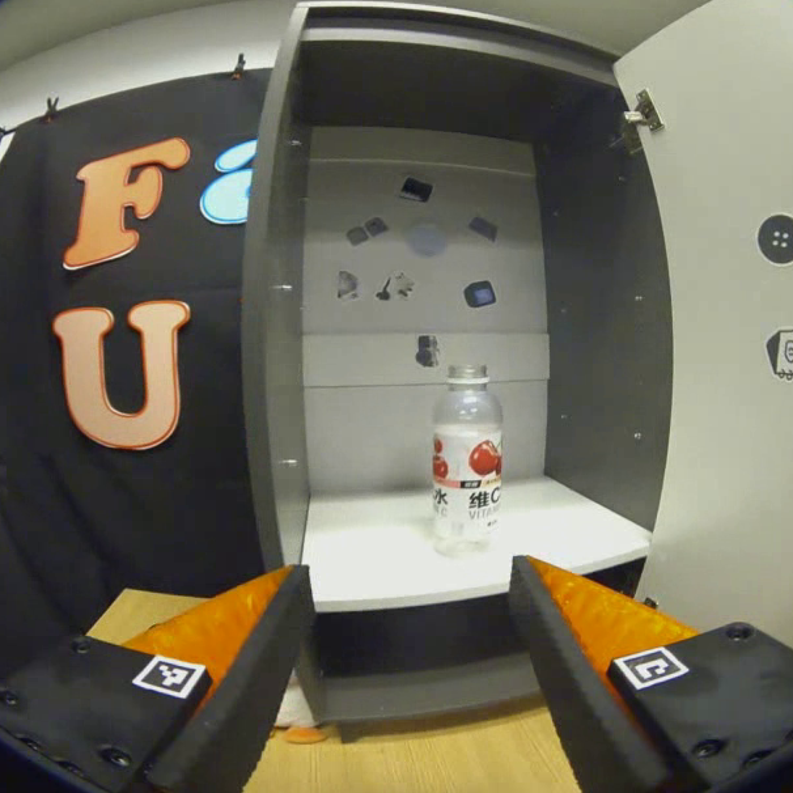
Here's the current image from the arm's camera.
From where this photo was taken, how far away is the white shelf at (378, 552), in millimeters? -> 390mm.
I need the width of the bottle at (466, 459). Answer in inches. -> 2.5in.
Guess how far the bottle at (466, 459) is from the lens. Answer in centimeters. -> 35.9cm.
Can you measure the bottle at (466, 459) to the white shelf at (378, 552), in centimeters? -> 14.5cm.
